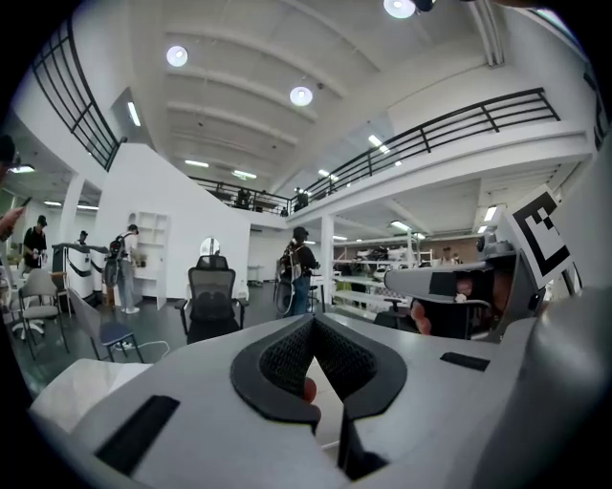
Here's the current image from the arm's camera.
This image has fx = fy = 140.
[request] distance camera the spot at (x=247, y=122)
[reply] About 423 centimeters
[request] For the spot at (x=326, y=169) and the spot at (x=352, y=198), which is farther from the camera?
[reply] The spot at (x=326, y=169)
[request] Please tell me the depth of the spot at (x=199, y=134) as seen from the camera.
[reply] About 425 centimeters
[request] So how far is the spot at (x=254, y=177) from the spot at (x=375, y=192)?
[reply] About 693 centimeters
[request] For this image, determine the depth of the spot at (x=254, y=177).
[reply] About 733 centimeters
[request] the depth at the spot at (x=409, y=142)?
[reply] About 230 centimeters
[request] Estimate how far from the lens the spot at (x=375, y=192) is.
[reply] About 273 centimeters
